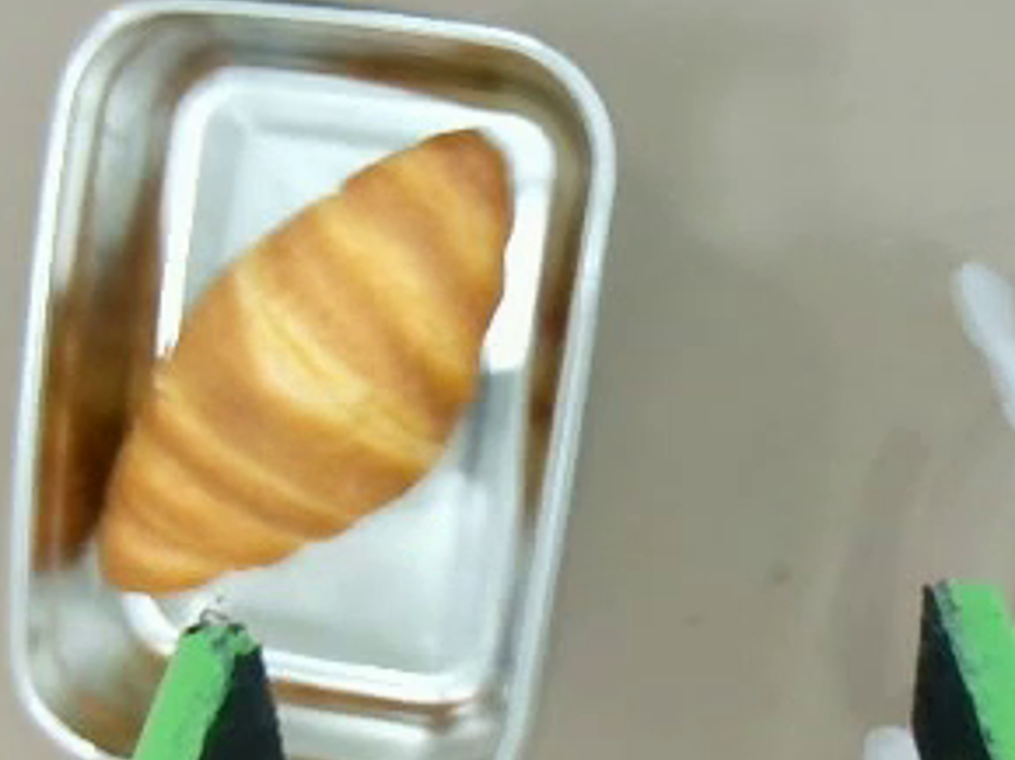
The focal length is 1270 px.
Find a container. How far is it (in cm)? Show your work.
Position in the image: (211, 117)
Opposite edges: (27, 366), (574, 445)
Size in the image = √((574 - 27)² + (445 - 366)²) = 553 px
Real size ≈ 13.9 cm
Distance = focal length · real size / size in the image = 1270 · 13.9 / 553 = 31.9 cm
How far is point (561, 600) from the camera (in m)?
0.339
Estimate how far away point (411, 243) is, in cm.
28.2
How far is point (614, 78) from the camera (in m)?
0.328
